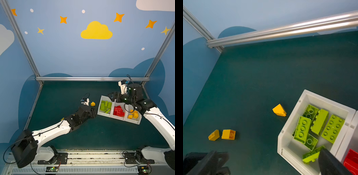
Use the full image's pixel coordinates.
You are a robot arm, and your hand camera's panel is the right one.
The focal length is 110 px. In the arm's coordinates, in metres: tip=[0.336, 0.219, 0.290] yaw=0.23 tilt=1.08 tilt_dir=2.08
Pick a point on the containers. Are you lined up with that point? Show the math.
Containers: at (295, 163)
Spot straight below the gripper: (307, 161)
Offset right in the picture ≈ -0.029 m
Offset up in the picture ≈ -0.004 m
Picture right, in the arm's axes = (cos(yaw), sin(yaw)) = (cos(0.23), sin(0.23)) = (0.974, 0.228)
Picture up, in the arm's axes = (-sin(yaw), cos(yaw)) = (-0.228, 0.974)
Move = offset right × picture right + offset up × picture up = -0.029 × (0.974, 0.228) + (-0.004) × (-0.228, 0.974) = (-0.027, -0.011) m
New position = tip + move = (0.336, 0.219) + (-0.027, -0.011) = (0.309, 0.208) m
Distance to move = √((-0.027)² + (-0.011)²) = 0.029 m
Lined up (within 0.02 m)? 0.029 ≥ 0.02, so no
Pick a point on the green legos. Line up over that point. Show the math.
Green legos: at (318, 124)
Spot straight below the gripper: (307, 161)
Offset right in the picture ≈ 0.043 m
Offset up in the picture ≈ 0.080 m
Picture right, in the arm's axes = (cos(yaw), sin(yaw)) = (cos(0.23), sin(0.23)) = (0.974, 0.228)
Picture up, in the arm's axes = (-sin(yaw), cos(yaw)) = (-0.228, 0.974)
Move = offset right × picture right + offset up × picture up = 0.043 × (0.974, 0.228) + 0.080 × (-0.228, 0.974) = (0.024, 0.088) m
New position = tip + move = (0.336, 0.219) + (0.024, 0.088) = (0.360, 0.307) m
Distance to move = √(0.024² + 0.088²) = 0.091 m
Lined up before the move (within 0.02 m)? 0.091 ≥ 0.02, so no
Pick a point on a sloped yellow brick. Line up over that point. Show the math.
Sloped yellow brick: at (279, 110)
Spot straight below the gripper: (307, 161)
Offset right in the picture ≈ -0.062 m
Offset up in the picture ≈ 0.138 m
Picture right, in the arm's axes = (cos(yaw), sin(yaw)) = (cos(0.23), sin(0.23)) = (0.974, 0.228)
Picture up, in the arm's axes = (-sin(yaw), cos(yaw)) = (-0.228, 0.974)
Move = offset right × picture right + offset up × picture up = -0.062 × (0.974, 0.228) + 0.138 × (-0.228, 0.974) = (-0.092, 0.120) m
New position = tip + move = (0.336, 0.219) + (-0.092, 0.120) = (0.244, 0.339) m
Distance to move = √((-0.092)² + 0.120²) = 0.151 m
Lined up before the move (within 0.02 m)? 0.151 ≥ 0.02, so no
